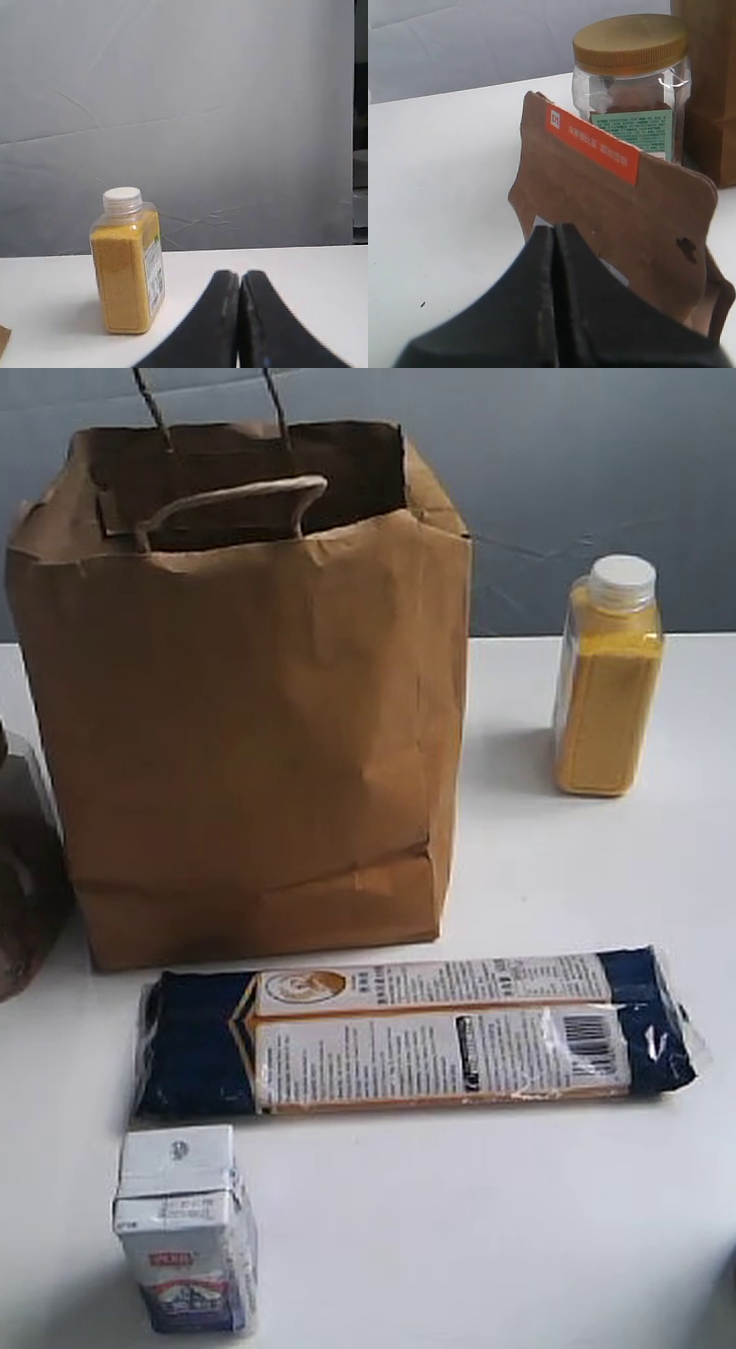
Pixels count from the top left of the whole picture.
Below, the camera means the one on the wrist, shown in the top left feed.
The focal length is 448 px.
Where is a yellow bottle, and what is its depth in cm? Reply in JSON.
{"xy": [126, 264], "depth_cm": 47.7}
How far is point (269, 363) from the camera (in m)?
0.072
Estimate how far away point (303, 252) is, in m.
0.684
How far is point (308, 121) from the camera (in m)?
0.856
